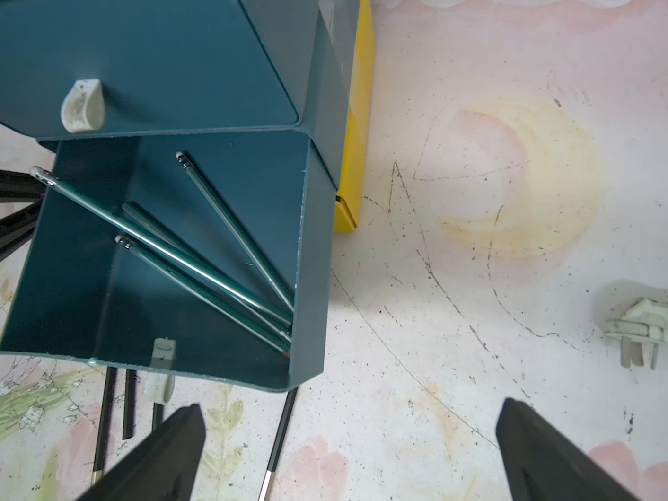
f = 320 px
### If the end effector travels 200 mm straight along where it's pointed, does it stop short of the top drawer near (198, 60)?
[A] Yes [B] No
B

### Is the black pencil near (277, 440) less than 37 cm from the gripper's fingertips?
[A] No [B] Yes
B

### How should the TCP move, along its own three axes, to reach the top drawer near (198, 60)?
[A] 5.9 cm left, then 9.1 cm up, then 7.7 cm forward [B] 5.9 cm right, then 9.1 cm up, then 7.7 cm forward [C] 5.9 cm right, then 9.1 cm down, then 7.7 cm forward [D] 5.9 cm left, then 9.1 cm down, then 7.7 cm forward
A

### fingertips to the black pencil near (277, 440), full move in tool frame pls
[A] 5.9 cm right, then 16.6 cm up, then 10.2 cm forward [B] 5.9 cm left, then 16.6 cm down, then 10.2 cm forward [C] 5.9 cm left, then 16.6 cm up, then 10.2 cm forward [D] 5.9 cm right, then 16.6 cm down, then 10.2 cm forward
B

